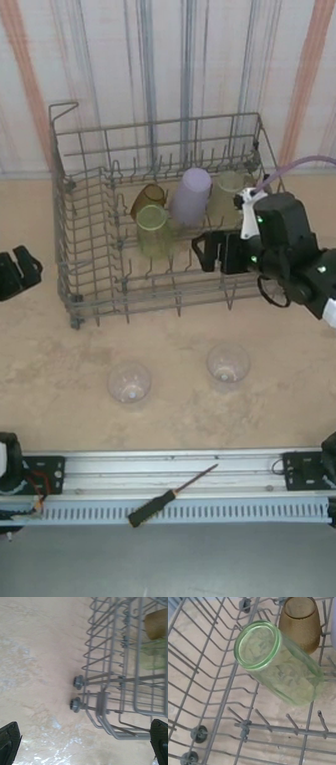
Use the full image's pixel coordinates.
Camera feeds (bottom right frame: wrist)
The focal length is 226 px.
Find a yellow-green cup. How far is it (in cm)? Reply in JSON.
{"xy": [279, 663], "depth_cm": 25.7}
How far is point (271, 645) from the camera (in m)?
0.250
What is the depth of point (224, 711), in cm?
46.5
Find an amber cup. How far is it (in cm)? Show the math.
Pixel: (300, 621)
Opposite edges: (283, 604), (320, 634)
Apparent span = √((320 − 283)² + (634 − 604)²) = 48 px
True span ≈ 7.5 cm
Distance from the camera = focal length × true span / apparent span = 226 × 7.5 / 48 = 35.3 cm
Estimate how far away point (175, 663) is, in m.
0.603
